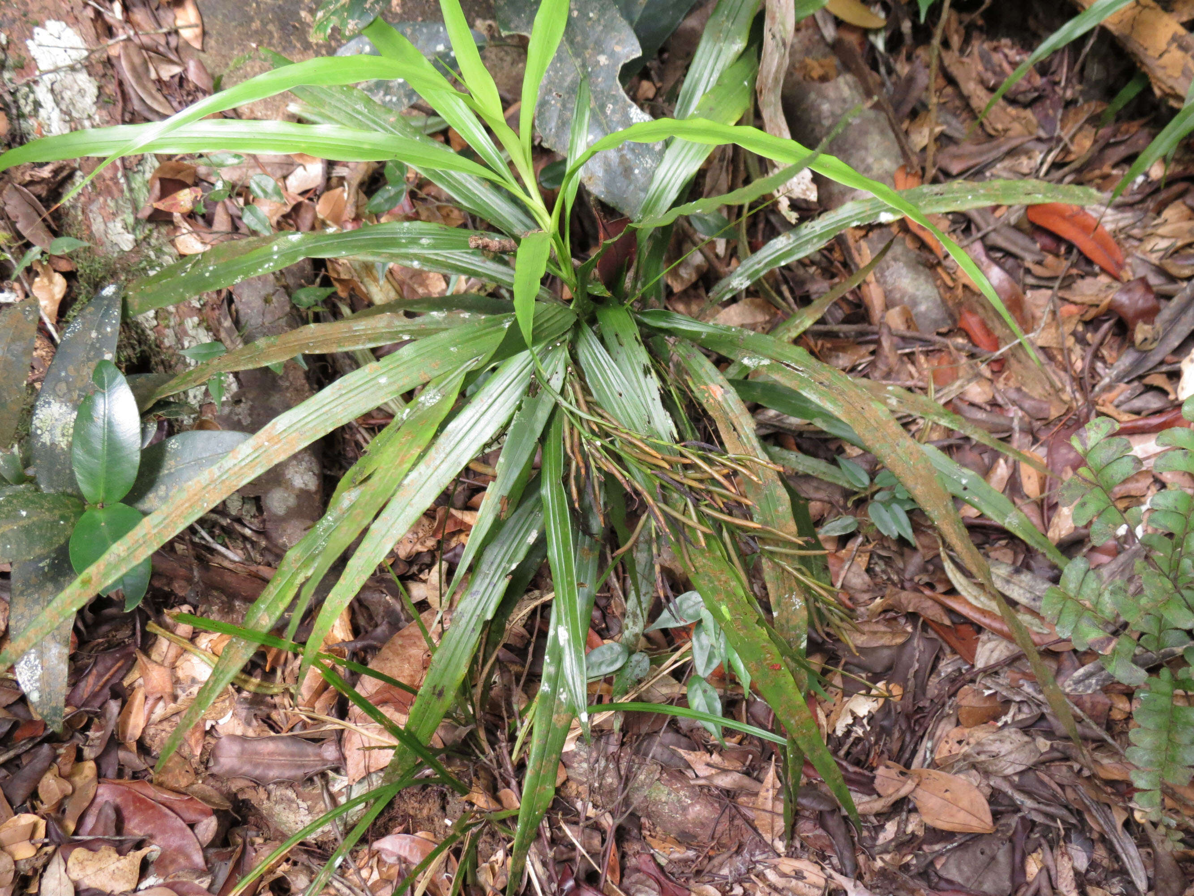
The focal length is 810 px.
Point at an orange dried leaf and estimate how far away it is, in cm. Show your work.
Location: (1080, 233)
Endpoints: (1029, 206), (1125, 268)
Size in pixels = sqrt((1125 - 1029)^2 + (268 - 206)^2) = 114 px
Actual size ≈ 9.8 cm
Depth = focal length * actual size / size in pixels = 810 * 9.8 / 114 = 69.6 cm
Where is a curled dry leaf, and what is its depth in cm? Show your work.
Location: (272, 758)
Endpoints: (211, 759), (340, 758)
Size in pixels = sqrt((340 - 211)^2 + (759 - 758)^2) = 129 px
Actual size ≈ 10.2 cm
Depth = focal length * actual size / size in pixels = 810 * 10.2 / 129 = 64.0 cm
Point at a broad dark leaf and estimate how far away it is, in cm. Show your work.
Location: (70, 389)
Endpoints: (42, 489), (104, 288)
Size in pixels = sqrt((104 - 42)^2 + (489 - 288)^2) = 210 px
Actual size ≈ 14.6 cm
Depth = focal length * actual size / size in pixels = 810 * 14.6 / 210 = 56.3 cm
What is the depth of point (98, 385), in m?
0.551
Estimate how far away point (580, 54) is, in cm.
58.8
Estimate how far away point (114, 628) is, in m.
0.660
